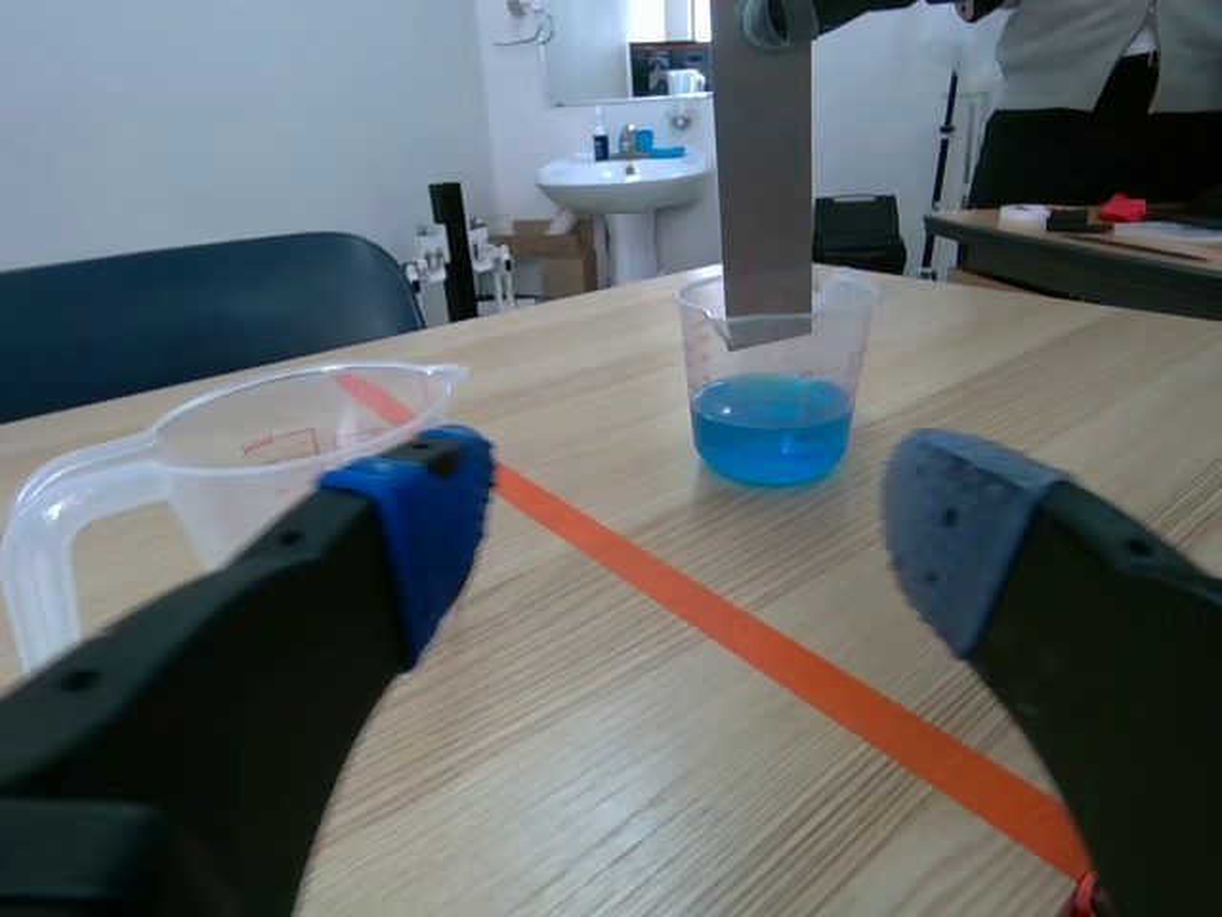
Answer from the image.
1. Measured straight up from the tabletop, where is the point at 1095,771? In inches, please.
About 3.8 inches
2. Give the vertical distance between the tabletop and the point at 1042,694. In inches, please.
About 3.9 inches
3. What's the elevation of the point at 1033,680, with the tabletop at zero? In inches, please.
About 3.9 inches
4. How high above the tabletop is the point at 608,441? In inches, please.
About 0.0 inches
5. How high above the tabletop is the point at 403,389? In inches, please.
About 3.2 inches
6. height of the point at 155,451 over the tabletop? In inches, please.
About 3.3 inches
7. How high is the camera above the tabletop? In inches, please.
About 6.5 inches
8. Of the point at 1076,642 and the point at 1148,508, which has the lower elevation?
The point at 1148,508
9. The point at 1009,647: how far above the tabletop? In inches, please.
About 4.0 inches
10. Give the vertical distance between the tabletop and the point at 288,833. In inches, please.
About 3.8 inches
